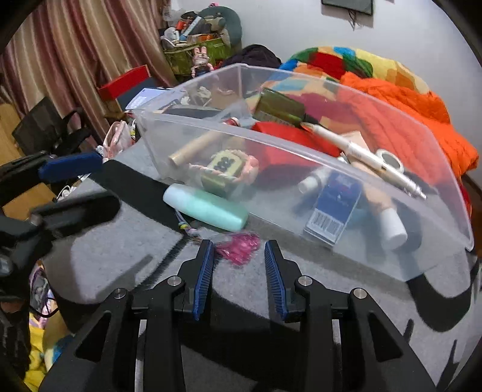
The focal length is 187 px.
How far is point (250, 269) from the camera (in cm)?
11.8
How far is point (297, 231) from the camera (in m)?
0.12
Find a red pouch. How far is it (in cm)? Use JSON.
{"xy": [290, 134], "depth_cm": 16.2}
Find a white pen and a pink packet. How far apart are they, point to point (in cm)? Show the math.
White pen: at (361, 154), depth ≈ 13.5 cm
Pink packet: at (239, 247), depth ≈ 12.5 cm
Difference in the image plane ≈ 13.2 cm
Depth difference = 13.5 - 12.5 = 1.0 cm
Total distance = sqrt(difference in the image plane^2 + depth difference^2) = sqrt(13.2^2 + 1.0^2) = 13.2 cm
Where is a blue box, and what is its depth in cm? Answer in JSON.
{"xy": [335, 208], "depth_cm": 9.0}
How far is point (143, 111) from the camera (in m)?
0.12
